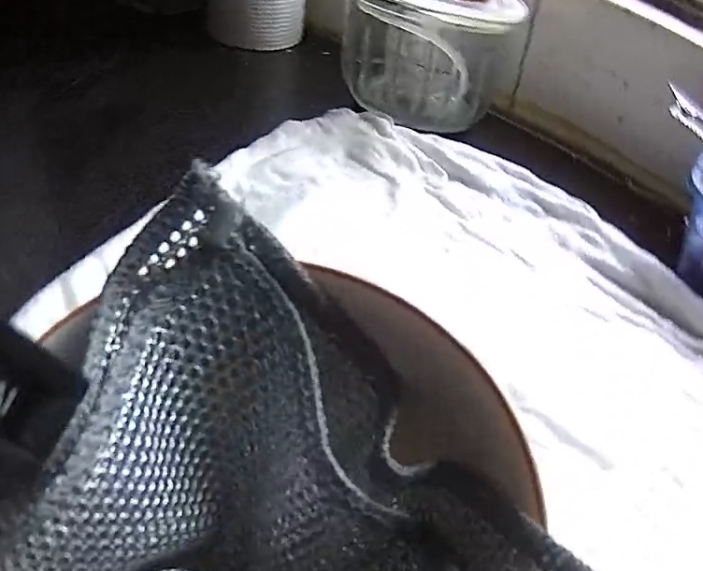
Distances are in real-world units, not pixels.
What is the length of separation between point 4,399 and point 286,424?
0.174ft

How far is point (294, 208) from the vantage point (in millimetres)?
305

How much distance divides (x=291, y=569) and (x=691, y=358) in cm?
22.9

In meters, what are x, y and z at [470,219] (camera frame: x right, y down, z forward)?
(0.056, -0.032, 0.326)

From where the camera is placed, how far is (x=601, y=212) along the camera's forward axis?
0.36 meters

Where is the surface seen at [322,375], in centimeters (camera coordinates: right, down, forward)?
(-0.5, 1.6, 12.5)

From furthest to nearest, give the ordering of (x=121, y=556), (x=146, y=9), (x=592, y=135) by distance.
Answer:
(x=146, y=9), (x=592, y=135), (x=121, y=556)

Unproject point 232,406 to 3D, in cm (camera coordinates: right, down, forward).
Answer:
(-2.1, 2.1, 12.0)

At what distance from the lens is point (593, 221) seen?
1.114 ft

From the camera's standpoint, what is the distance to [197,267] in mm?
119

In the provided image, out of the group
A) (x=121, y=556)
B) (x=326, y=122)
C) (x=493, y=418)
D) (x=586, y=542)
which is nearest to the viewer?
(x=121, y=556)

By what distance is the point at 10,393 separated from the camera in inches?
3.35

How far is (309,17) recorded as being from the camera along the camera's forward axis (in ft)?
1.62

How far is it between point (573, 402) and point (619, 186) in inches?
7.78

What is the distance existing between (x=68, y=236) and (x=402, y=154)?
0.552 ft

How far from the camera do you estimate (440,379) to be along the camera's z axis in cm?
13.0

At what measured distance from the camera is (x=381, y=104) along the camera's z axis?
38.9cm

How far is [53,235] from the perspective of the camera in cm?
27.5

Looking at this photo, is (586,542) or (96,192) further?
(96,192)

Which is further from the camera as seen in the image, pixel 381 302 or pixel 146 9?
pixel 146 9

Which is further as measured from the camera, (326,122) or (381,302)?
(326,122)

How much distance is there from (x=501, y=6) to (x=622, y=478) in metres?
0.25

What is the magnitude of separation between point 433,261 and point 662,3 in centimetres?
25.7
